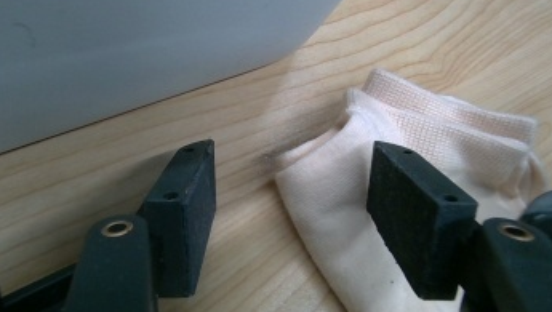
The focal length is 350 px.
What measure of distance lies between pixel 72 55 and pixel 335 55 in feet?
0.39

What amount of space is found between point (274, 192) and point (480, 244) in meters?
0.07

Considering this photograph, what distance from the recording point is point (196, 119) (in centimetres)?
11.8

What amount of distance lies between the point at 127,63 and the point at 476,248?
0.271ft

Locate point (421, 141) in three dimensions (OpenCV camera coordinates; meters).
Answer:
(0.048, -0.005, 0.116)

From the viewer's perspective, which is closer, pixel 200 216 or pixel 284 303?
pixel 200 216

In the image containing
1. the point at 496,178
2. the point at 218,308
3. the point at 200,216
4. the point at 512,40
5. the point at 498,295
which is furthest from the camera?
the point at 512,40

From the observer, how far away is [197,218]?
7.6 centimetres

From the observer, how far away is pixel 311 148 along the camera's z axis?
0.10 metres

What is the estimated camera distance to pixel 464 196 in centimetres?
7.1

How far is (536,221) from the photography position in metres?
0.09

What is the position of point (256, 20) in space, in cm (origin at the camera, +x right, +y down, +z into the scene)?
(-0.5, -3.8, 9.5)

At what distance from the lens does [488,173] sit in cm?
12.2

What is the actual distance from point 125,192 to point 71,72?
0.134 feet

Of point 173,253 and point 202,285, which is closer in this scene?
point 173,253

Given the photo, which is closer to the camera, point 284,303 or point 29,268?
point 29,268

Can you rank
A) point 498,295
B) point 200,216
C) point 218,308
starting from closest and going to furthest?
point 498,295, point 200,216, point 218,308

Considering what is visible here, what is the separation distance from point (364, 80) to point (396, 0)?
0.07 meters

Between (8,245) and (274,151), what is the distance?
8.2cm

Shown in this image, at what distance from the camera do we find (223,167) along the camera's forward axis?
116 mm

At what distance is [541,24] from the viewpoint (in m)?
0.26

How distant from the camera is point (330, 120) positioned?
0.14 m

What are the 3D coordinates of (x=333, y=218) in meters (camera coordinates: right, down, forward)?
(0.016, 0.017, 0.099)
